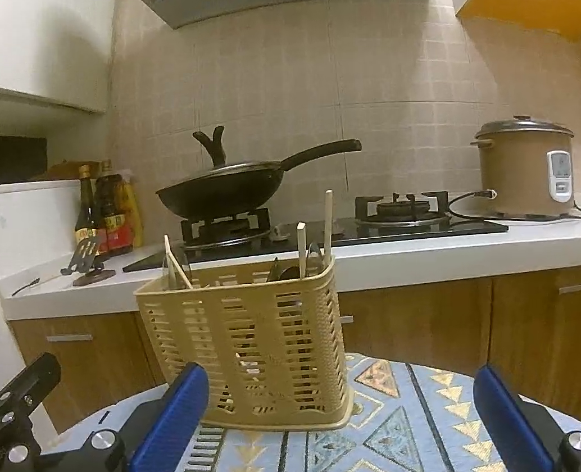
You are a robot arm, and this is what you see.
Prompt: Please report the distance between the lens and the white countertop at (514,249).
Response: 43.7 cm

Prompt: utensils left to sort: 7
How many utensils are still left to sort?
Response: 7 utensils

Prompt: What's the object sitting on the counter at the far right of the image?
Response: It's a brown electric cooker with a metal lid and a white control panel.

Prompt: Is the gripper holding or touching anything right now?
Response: No, the gripper fingers are open and holding nothing.

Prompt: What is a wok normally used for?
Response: It's used for stir-frying and cooking food over a burner.

